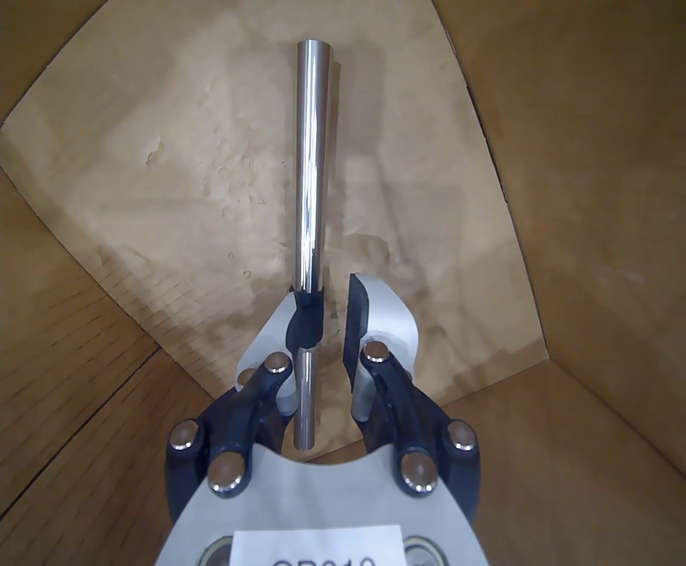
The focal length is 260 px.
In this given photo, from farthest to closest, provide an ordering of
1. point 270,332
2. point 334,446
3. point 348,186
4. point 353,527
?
point 334,446 > point 348,186 > point 270,332 > point 353,527

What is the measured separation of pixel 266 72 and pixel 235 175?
4.9 cm

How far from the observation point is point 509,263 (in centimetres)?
14.8

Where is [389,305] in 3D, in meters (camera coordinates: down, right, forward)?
(0.009, 0.020, 0.100)

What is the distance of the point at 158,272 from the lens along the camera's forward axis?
0.480 feet

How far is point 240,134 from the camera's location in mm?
122

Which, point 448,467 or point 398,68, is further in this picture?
point 398,68

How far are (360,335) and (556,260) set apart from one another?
10.4 cm

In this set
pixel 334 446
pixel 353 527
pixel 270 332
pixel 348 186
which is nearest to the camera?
pixel 353 527

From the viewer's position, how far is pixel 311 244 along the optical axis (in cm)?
13.2

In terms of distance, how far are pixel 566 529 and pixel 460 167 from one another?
0.601 ft

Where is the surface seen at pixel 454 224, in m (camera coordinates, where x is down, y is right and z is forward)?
(-0.032, 0.065, 0.140)

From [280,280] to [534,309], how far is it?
0.518 feet

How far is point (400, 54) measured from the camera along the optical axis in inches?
4.32

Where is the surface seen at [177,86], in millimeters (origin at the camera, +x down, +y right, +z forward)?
(-91, -72, 112)

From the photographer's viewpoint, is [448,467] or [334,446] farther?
[334,446]

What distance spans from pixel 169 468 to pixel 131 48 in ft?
0.544

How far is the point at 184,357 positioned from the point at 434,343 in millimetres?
163

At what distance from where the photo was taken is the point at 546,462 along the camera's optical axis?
13.5 centimetres

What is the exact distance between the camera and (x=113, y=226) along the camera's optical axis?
0.443 ft

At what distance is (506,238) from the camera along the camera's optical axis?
0.465 feet

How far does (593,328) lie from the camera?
0.384 ft
